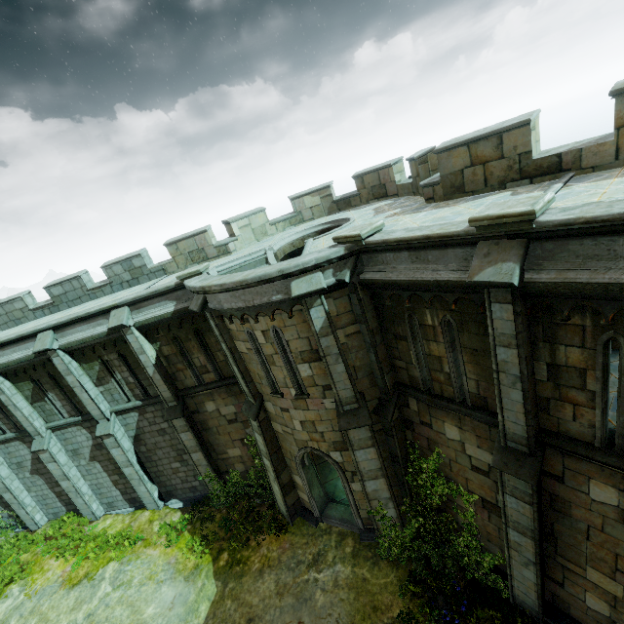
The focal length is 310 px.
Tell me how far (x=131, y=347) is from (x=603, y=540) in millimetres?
14872

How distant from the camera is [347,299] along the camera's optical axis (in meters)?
8.44

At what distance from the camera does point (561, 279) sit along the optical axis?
4.78 metres

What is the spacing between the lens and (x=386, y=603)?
9.53 meters

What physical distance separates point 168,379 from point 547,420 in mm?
12829

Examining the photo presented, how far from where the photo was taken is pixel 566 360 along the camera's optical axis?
5.57 meters

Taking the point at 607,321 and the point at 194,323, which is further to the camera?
the point at 194,323

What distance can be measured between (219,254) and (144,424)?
857 centimetres

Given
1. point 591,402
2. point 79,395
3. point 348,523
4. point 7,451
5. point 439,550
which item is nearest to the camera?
point 591,402

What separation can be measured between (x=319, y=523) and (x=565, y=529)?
8.52 m

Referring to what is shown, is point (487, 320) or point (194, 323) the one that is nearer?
point (487, 320)

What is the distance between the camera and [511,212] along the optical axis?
15.7 ft

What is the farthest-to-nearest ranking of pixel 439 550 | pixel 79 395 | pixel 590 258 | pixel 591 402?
pixel 79 395 > pixel 439 550 > pixel 591 402 > pixel 590 258

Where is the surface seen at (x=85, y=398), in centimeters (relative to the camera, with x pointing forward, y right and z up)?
(1359, -988, -376)

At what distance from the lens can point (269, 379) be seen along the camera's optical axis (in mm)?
10312

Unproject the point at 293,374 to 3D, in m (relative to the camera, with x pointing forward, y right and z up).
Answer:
(9.77, -0.56, -1.97)

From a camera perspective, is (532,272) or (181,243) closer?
(532,272)

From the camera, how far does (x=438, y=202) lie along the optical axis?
31.3 ft

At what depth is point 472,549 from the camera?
9.34 meters

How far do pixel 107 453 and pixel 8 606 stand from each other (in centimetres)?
656

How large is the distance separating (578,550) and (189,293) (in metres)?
13.0

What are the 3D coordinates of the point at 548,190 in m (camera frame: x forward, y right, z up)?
(6.27, 4.75, 2.44)

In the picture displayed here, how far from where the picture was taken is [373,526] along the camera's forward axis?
1034 cm
